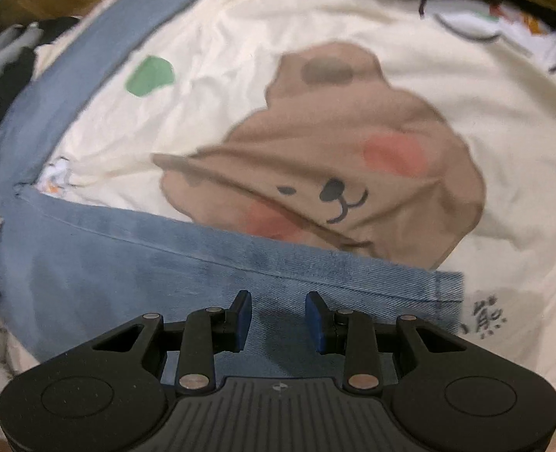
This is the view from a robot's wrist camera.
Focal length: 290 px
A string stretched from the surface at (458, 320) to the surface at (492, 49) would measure 6.8 inches.
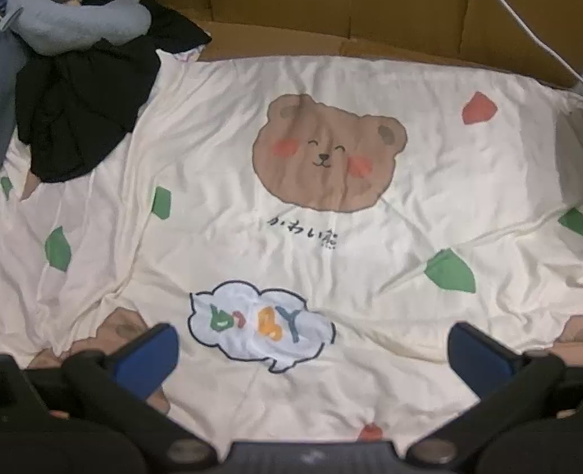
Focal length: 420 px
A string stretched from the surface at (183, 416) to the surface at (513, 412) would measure 15.7 inches.
